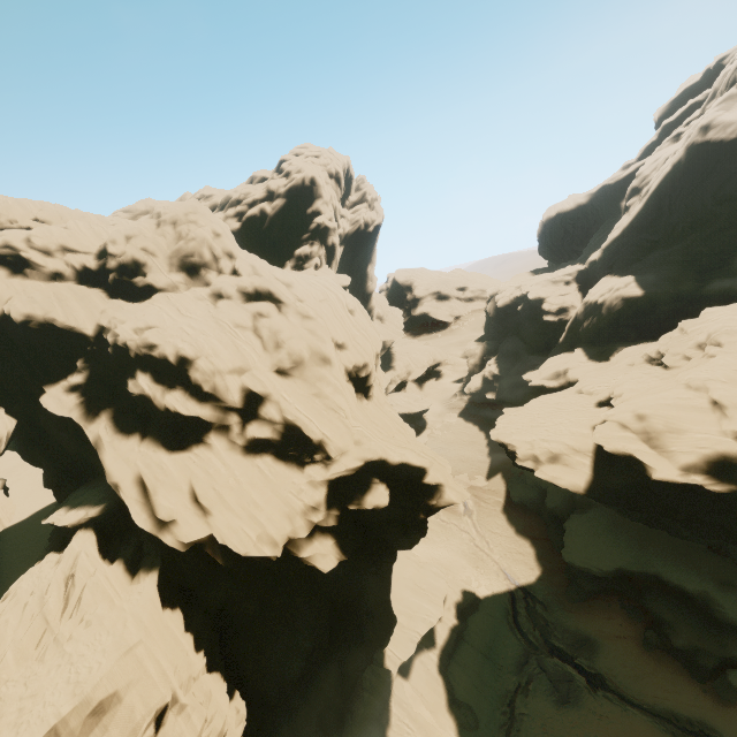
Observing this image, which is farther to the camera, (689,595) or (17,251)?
(17,251)

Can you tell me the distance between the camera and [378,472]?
25.5 metres

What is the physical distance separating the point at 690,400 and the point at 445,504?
19.6m

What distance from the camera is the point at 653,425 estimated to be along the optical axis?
27.1 meters

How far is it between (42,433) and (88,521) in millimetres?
12019

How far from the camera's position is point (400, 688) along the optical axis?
1182 inches

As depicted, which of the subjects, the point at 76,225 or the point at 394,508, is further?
the point at 76,225

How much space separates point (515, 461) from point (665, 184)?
44562 mm

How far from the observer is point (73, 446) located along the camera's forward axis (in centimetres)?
2884

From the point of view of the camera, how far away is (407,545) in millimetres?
25344

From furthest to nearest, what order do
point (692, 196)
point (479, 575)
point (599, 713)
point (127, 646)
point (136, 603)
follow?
point (692, 196) > point (479, 575) > point (599, 713) > point (136, 603) > point (127, 646)

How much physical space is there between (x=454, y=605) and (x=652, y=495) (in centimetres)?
2165

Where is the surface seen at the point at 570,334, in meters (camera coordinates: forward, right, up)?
(53.97, 29.60, 4.98)

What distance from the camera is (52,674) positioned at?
16.0m

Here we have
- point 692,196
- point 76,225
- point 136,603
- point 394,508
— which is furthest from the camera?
point 692,196

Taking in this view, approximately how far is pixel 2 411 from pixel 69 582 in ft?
50.6

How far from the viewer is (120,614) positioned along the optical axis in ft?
60.6

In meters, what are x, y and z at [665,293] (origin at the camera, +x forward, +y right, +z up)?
(44.28, 35.63, 9.06)

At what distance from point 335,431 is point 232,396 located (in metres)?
8.00

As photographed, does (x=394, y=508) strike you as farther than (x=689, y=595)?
No

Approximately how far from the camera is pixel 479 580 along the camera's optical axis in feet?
134

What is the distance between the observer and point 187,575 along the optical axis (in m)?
22.3

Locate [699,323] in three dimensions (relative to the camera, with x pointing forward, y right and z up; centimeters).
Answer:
(3572, 3209, 441)
